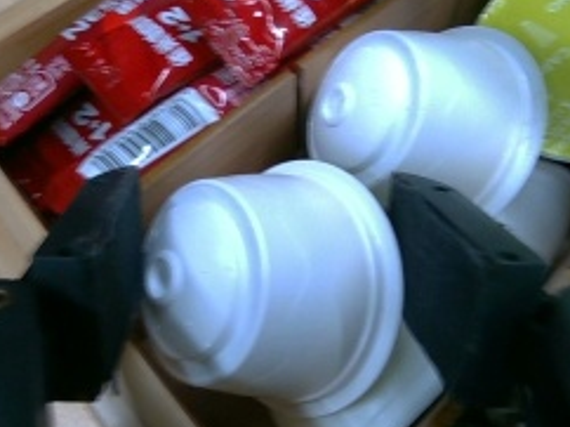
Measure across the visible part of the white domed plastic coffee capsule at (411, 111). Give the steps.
True size: about 4.7 cm
Endpoints: (317, 101), (544, 126)
Size in pixels = sqrt((544 - 317)^2 + (126 - 101)^2) = 228 px
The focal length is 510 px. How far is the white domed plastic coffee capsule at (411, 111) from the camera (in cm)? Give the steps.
Depth = focal length * true size / size in pixels = 510 * 4.7 / 228 = 10.5 cm
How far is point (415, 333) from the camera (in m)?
0.08
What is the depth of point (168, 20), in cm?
13.0
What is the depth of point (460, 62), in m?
0.11
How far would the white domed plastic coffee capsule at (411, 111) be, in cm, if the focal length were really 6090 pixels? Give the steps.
Depth = focal length * true size / size in pixels = 6090 * 4.7 / 228 = 125.5 cm
